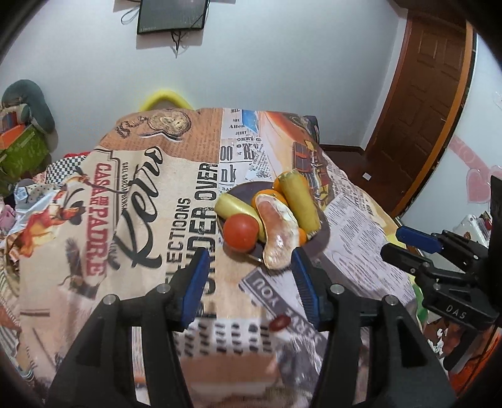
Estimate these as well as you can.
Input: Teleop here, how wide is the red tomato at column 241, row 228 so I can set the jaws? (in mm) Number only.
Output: 44
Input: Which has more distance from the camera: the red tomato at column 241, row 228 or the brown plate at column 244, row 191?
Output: brown plate
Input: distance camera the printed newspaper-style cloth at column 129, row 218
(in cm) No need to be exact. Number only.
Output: 26
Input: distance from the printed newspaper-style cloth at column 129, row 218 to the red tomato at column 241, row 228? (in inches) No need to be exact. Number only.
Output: 7
